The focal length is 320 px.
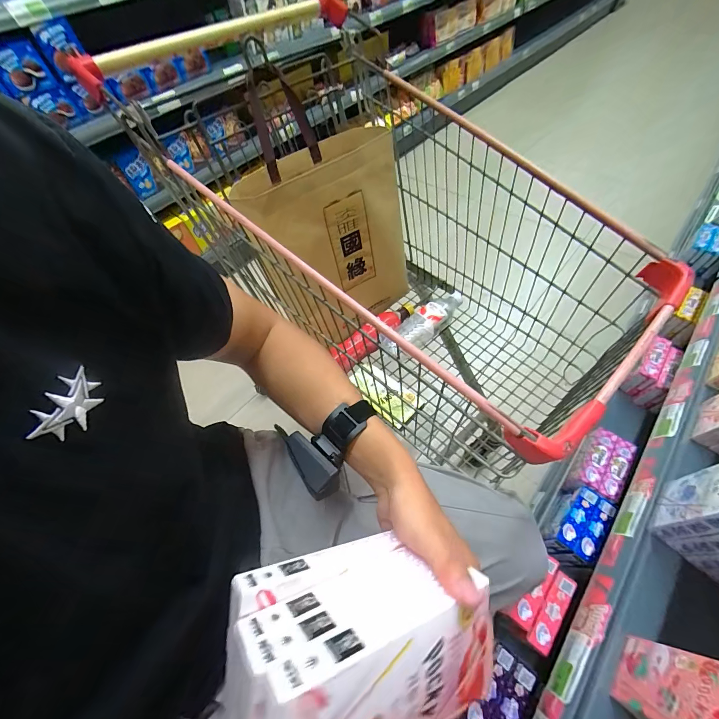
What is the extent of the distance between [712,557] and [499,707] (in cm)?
38.6

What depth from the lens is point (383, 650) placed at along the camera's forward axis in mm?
168

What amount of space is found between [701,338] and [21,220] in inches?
38.34

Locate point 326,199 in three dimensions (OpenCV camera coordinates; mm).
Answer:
(-54, -262, 522)

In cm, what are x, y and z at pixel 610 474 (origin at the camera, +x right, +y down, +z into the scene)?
(54.9, 25.1, 69.9)

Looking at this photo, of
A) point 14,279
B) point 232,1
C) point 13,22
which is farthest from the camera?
point 232,1

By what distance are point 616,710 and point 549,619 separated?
20.2cm

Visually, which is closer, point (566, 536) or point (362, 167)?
point (362, 167)

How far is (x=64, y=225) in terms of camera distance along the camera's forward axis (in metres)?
0.15

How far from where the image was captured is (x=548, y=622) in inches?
21.90

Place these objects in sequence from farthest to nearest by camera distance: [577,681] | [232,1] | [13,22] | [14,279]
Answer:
[232,1], [13,22], [577,681], [14,279]

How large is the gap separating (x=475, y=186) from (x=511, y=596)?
2.055 ft

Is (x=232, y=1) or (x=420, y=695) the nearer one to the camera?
(x=420, y=695)

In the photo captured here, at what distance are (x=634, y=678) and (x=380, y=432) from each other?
40.4cm

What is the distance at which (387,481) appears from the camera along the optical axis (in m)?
0.29

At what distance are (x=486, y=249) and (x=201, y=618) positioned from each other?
68.6 centimetres

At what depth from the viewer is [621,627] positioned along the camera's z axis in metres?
0.40

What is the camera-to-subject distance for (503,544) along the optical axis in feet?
1.21

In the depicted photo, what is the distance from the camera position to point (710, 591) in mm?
401

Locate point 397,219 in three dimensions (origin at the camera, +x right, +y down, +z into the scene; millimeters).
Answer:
(75, -274, 628)

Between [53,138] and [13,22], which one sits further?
[13,22]

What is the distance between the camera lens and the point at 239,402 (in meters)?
1.08

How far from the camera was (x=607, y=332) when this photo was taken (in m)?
0.52
